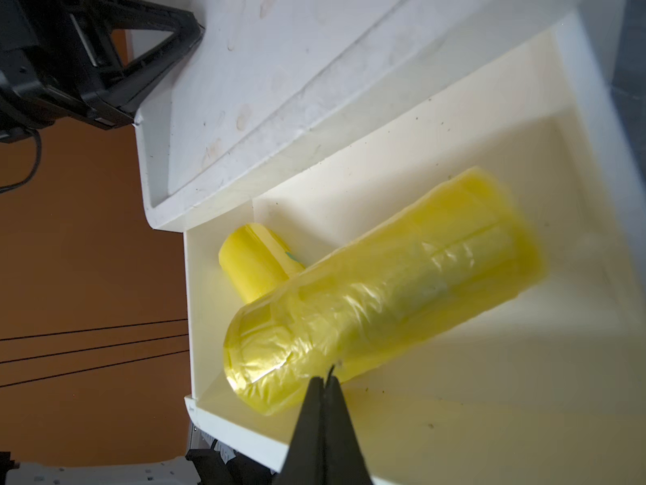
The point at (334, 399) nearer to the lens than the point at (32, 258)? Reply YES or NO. YES
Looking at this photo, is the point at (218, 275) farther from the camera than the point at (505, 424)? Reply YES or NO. YES
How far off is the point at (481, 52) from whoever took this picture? about 7 cm
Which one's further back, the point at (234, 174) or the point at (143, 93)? the point at (143, 93)
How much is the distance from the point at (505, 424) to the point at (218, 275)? about 20 cm
